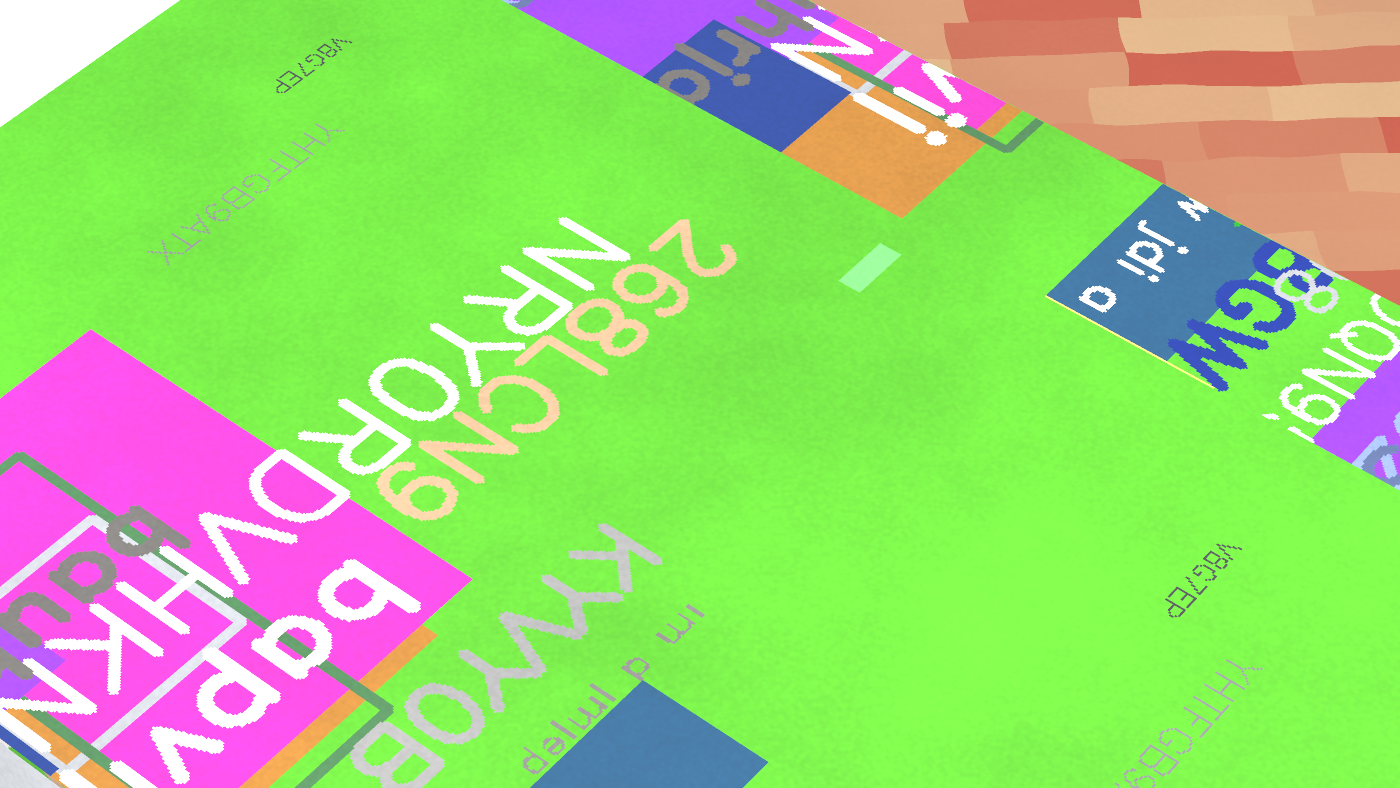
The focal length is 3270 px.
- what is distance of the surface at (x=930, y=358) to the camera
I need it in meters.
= 0.438
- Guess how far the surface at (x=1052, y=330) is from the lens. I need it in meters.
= 0.441
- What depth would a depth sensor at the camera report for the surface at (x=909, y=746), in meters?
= 0.394
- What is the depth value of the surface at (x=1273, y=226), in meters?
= 0.495
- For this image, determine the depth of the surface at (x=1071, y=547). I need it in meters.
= 0.415
